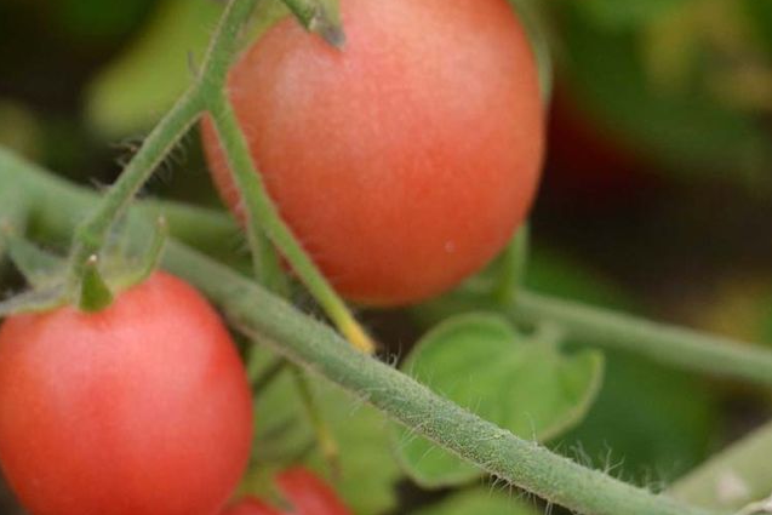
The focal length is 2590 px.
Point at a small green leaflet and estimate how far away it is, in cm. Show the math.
Position in the image: (495, 387)
Edges: (393, 431), (599, 353)
Span in the image = sqrt((599 - 393)^2 + (431 - 353)^2) = 220 px
Actual span ≈ 1.7 cm
Distance = focal length * actual span / span in the image = 2590 * 1.7 / 220 = 20.0 cm
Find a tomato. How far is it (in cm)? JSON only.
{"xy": [395, 125], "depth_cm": 18.2}
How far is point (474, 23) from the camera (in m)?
0.187
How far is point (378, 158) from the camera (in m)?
0.182
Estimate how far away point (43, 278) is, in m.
0.182
